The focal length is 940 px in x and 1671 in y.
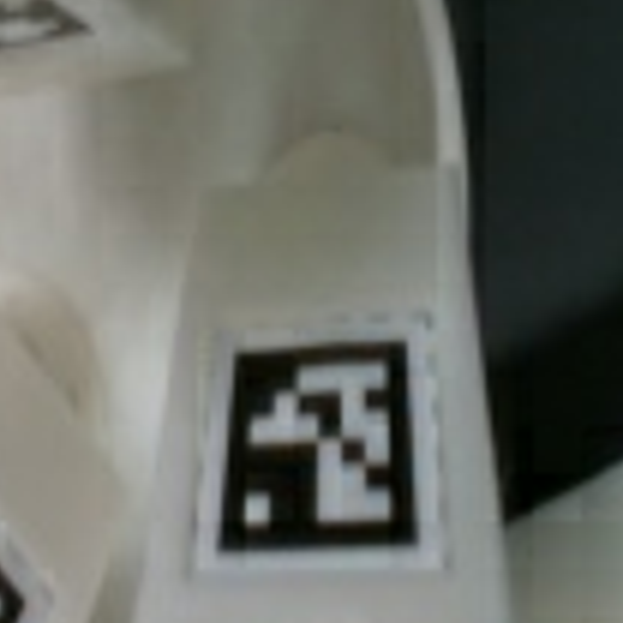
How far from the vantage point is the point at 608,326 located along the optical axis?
0.166 metres

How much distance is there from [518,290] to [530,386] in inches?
0.40

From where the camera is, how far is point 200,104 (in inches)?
5.96

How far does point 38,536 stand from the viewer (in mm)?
126

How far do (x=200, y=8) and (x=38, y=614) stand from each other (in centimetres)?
5.9

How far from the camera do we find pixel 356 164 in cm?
15.1

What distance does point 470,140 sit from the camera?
0.161 m

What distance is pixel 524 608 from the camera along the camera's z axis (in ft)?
0.507

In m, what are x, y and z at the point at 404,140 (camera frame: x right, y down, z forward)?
(0.015, -0.015, 0.150)

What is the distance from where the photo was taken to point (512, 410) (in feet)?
0.556

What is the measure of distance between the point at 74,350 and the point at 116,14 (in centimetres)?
6.4

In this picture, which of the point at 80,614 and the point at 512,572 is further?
the point at 512,572

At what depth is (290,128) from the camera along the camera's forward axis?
15.2 centimetres

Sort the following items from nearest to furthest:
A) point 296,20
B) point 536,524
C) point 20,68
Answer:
point 20,68 < point 296,20 < point 536,524

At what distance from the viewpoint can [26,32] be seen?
10.2 cm

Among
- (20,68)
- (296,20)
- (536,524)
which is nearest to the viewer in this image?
(20,68)

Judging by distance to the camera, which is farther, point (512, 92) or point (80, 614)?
point (512, 92)

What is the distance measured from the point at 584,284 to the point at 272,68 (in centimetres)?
5.8

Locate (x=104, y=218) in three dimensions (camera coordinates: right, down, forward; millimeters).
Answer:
(-34, -9, 155)

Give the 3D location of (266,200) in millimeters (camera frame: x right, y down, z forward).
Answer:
(-5, -7, 112)
